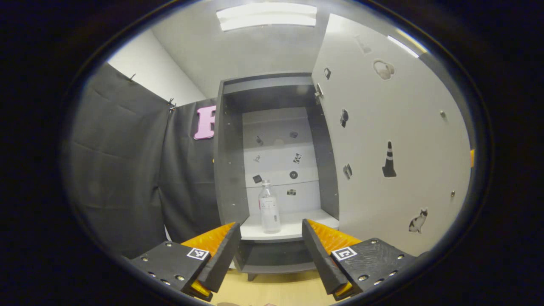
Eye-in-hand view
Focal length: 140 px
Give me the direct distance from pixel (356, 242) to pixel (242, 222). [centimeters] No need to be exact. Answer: 53 cm.
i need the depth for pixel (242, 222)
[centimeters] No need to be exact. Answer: 50 cm.
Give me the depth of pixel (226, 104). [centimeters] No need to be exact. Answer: 51 cm.
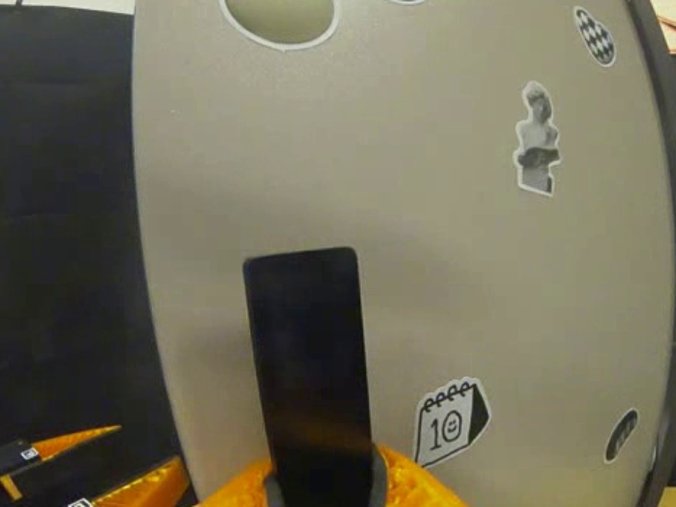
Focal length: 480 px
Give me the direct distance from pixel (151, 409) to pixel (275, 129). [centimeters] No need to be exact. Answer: 107 cm.
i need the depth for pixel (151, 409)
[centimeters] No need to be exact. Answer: 100 cm.
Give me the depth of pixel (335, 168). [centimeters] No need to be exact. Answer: 15 cm.
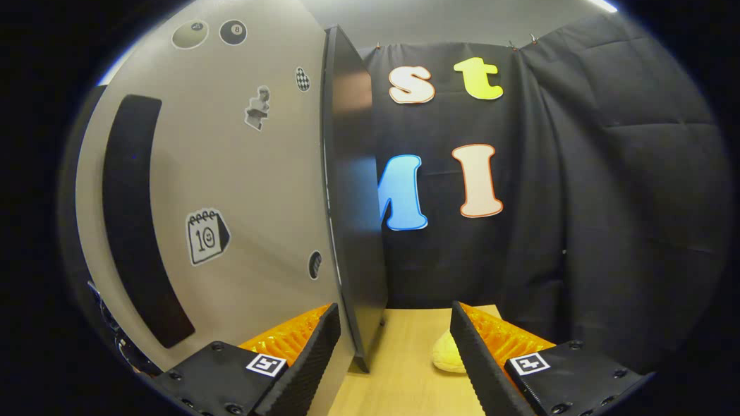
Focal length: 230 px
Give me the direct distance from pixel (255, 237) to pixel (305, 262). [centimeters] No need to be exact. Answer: 10 cm.
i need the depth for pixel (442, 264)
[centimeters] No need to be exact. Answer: 81 cm.
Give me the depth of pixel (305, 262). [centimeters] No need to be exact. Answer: 29 cm.
